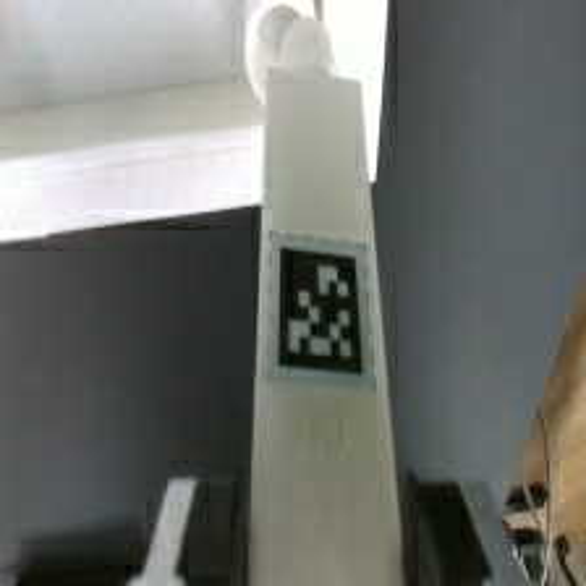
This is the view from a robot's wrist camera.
Find the distance between pixel <427, 383> and the camera. (Unit: millimeters) Tell me briefly. It's 342 millimetres away.
Estimate depth: pixel <519, 388>. (Unit: millimeters) Tell me briefly. Pixel <519, 388> sits about 355 millimetres away.
Straight-line distance, pixel <87, 270> to pixel <427, 383>? (Unit: millimeters) Tell me briefly. Around 259 millimetres.
What is the true 3D distance from pixel <129, 51> to pixel <142, 226>? (Unit: millimeters) Tell me briefly. Approximately 69 millimetres.
